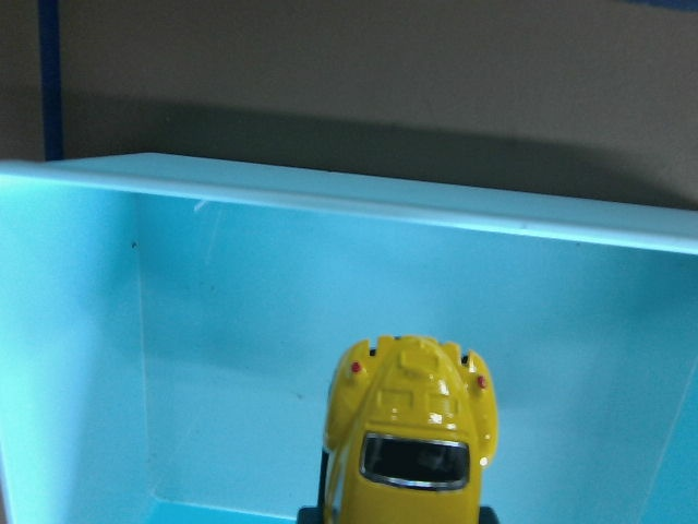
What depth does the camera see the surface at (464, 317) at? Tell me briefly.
Depth: 25.6 cm.
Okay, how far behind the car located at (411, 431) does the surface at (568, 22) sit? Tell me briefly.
By about 9.0 cm.
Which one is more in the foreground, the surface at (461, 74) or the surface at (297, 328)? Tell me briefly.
The surface at (461, 74) is closer.
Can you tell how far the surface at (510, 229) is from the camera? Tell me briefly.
Close to 14.7 cm.
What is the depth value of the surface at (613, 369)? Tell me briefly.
Estimated at 25.9 cm.
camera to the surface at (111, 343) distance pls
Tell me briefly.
About 24.7 cm from the camera.
